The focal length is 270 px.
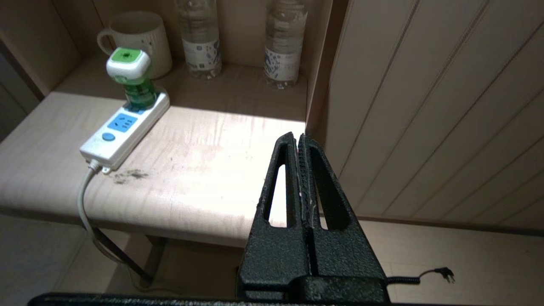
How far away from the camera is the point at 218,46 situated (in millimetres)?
570

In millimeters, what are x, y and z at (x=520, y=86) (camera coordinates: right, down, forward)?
(467, -126, 512)

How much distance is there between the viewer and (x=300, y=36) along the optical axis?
1.675ft

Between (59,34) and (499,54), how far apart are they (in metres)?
0.827

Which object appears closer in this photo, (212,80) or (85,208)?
(85,208)

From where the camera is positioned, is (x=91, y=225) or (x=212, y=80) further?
(x=212, y=80)

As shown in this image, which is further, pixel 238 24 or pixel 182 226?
pixel 238 24

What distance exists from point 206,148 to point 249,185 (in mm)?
110

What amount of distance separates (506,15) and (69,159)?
0.725 metres

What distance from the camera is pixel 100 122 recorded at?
50.1cm

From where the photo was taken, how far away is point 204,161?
1.491 feet

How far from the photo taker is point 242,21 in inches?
21.83

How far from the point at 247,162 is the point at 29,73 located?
0.439 meters

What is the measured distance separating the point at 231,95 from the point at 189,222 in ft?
0.900

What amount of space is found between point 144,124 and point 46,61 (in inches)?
10.48

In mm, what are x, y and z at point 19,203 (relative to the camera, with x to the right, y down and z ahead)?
(-386, 76, 411)

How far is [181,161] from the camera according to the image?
1.483 ft

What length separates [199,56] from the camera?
55.0 centimetres

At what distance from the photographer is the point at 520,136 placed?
0.626 m

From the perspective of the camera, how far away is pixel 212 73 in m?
0.589

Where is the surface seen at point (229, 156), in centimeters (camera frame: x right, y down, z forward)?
(-7.4, 0.5, 46.0)
